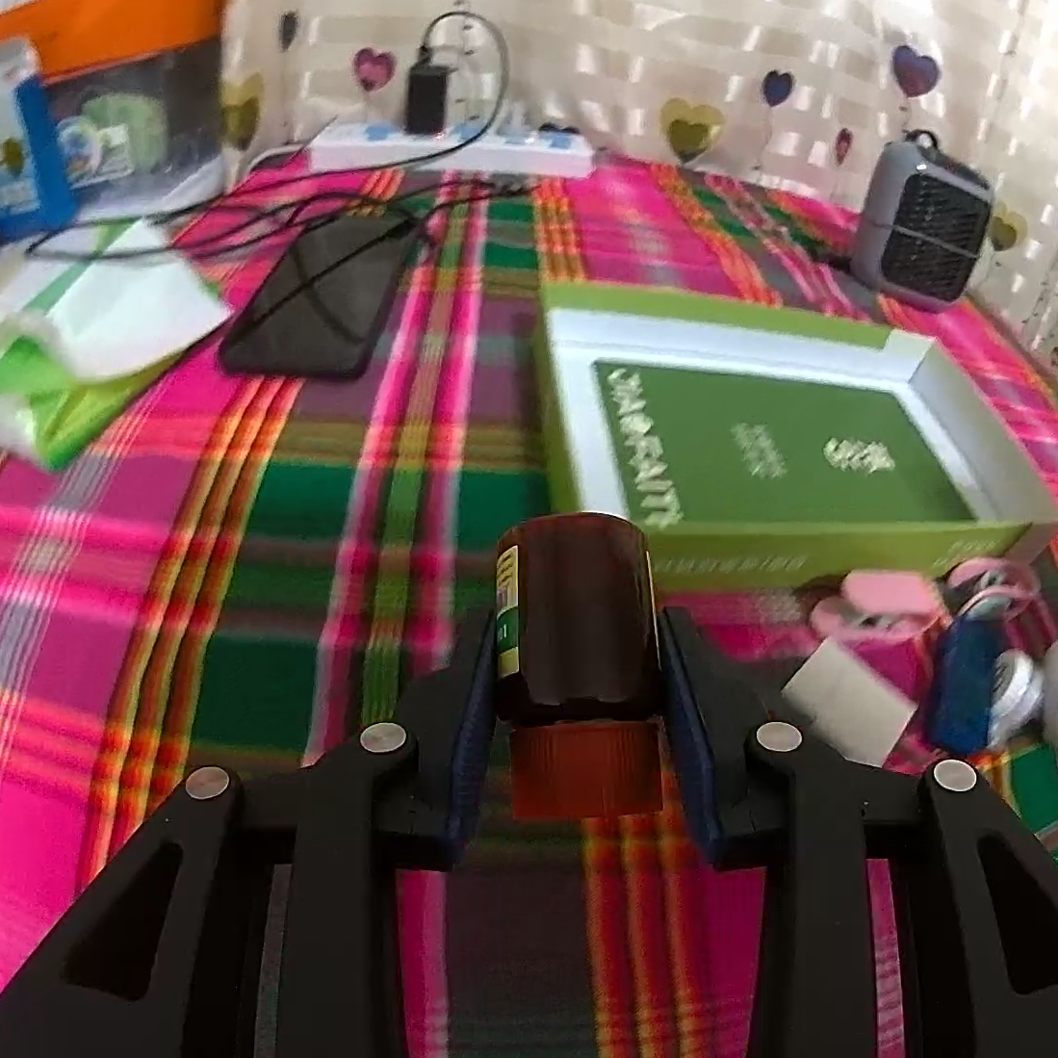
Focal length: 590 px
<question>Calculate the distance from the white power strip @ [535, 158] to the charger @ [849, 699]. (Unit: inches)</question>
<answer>18.7</answer>
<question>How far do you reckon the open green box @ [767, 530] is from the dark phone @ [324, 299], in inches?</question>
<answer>9.2</answer>
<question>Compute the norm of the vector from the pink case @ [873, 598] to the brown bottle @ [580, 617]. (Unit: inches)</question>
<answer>5.0</answer>
